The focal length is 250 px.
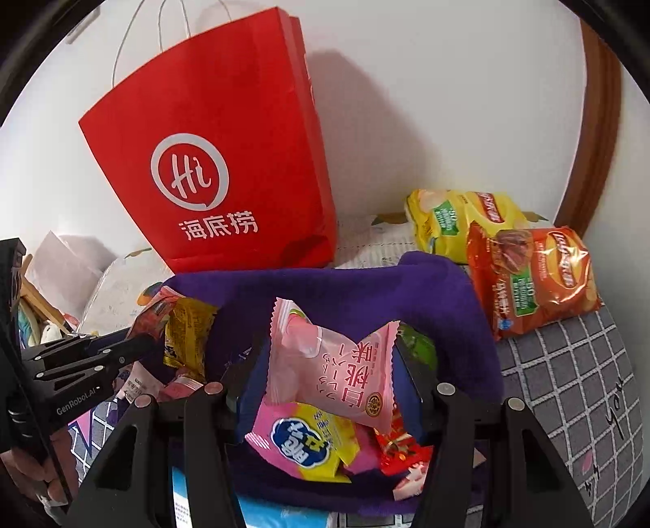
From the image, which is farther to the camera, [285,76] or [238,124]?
[238,124]

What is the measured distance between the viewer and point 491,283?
0.637 ft

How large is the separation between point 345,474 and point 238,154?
248 mm

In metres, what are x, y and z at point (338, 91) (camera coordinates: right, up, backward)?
(0.009, 0.218, -0.236)

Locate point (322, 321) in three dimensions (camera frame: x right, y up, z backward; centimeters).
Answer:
(-0.7, -4.4, -24.1)

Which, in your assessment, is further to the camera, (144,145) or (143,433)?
(144,145)

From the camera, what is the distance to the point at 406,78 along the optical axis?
0.718 ft

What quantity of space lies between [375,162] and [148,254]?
0.428 metres

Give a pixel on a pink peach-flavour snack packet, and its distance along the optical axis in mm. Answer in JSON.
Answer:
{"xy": [337, 374], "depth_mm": 106}

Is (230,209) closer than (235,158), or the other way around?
(235,158)

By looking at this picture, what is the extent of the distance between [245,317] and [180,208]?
0.441 ft

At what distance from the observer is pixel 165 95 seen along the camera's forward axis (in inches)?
4.85

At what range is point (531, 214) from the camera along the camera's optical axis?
33.0cm

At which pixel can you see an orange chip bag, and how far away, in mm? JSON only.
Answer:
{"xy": [532, 276], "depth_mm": 182}

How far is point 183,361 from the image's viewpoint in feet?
0.662

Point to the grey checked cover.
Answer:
[569, 366]

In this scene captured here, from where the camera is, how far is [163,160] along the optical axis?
0.551 feet

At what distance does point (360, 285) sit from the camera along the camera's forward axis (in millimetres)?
239

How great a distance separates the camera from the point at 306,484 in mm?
137

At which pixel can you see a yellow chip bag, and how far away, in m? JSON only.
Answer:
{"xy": [459, 228], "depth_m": 0.244}

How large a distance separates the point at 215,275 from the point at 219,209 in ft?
0.271
